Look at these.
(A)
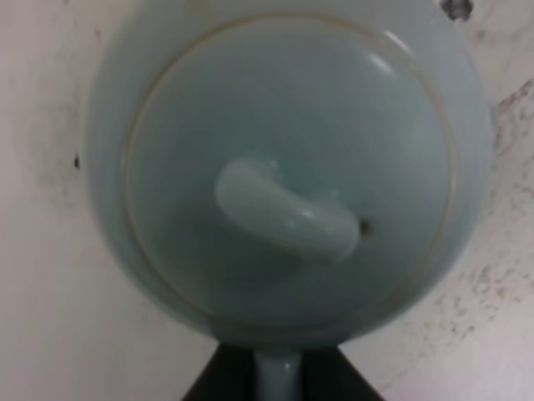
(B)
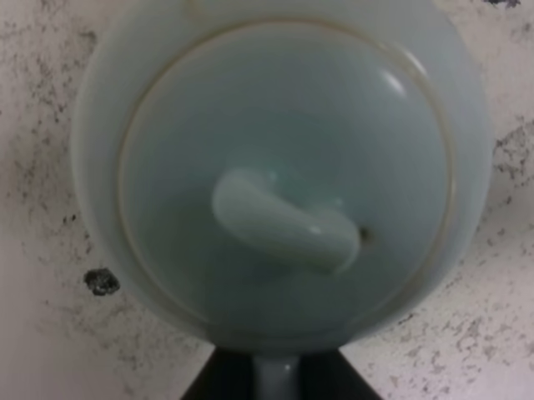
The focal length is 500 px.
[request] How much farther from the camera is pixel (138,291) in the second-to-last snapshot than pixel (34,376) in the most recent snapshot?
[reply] 4.0cm
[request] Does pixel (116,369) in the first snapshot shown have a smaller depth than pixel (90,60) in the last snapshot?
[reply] no
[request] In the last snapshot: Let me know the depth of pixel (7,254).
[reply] ~16.0cm
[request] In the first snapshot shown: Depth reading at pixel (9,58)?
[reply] ~21.2cm
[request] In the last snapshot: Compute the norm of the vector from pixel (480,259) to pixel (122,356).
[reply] ~11.1cm
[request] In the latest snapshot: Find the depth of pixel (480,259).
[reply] ~14.4cm
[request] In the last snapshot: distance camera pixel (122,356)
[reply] ~16.0cm
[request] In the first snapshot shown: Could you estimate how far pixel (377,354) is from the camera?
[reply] ~19.1cm
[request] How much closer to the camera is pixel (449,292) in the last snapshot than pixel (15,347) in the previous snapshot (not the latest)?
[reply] 7.6cm
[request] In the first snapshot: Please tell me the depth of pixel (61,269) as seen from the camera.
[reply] ~21.5cm
